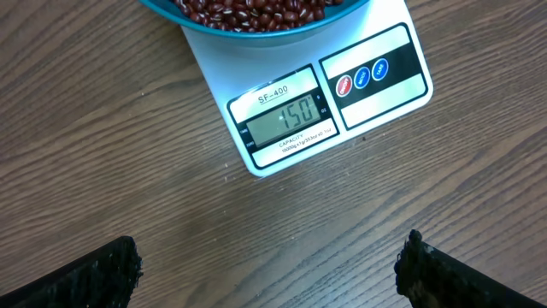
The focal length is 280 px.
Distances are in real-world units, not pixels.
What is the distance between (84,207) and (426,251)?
0.247 meters

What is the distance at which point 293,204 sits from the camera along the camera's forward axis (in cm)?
22.6

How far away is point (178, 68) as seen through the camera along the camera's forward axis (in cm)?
22.0

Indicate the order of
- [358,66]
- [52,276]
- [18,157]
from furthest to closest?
[18,157] → [358,66] → [52,276]

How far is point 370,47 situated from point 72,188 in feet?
0.848

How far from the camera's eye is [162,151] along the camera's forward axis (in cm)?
22.4

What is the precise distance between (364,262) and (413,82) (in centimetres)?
14.7

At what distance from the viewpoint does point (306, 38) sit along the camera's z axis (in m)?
0.197

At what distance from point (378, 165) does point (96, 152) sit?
22.9 centimetres

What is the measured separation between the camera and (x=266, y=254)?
0.749 ft

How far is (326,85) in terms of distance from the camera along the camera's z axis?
20.3cm

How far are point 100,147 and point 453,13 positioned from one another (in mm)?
303

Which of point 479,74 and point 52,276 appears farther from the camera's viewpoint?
point 479,74

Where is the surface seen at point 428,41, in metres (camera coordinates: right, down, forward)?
(0.123, -0.090, 0.219)

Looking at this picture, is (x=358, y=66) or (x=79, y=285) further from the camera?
(x=358, y=66)

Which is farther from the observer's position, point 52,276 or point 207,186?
point 207,186

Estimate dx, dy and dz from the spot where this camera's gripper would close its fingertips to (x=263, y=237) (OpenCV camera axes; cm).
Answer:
(-0.8, 3.4, 13.2)

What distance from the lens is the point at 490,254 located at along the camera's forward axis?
0.229 m

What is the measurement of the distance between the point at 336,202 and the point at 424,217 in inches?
2.92

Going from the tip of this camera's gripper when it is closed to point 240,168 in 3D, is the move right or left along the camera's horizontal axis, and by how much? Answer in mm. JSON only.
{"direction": "left", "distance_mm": 27}

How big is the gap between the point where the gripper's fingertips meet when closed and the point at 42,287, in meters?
0.061

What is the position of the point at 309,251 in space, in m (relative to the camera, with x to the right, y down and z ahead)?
(0.029, 0.079, 0.228)

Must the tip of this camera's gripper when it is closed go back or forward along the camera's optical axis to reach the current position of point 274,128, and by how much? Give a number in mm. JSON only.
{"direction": "forward", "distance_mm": 111}

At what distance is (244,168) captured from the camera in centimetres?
22.4

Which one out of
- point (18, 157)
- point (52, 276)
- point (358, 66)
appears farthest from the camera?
point (18, 157)

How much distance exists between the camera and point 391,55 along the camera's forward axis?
0.659 ft

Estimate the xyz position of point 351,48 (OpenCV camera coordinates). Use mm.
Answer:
(55, -77, 199)
